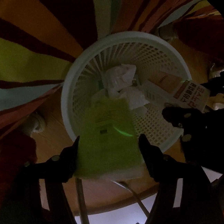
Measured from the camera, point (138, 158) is 81 millimeters away.
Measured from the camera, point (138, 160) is 78 millimeters away.
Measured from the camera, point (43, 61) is 67 millimeters away.
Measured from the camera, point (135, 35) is 122 millimeters away.
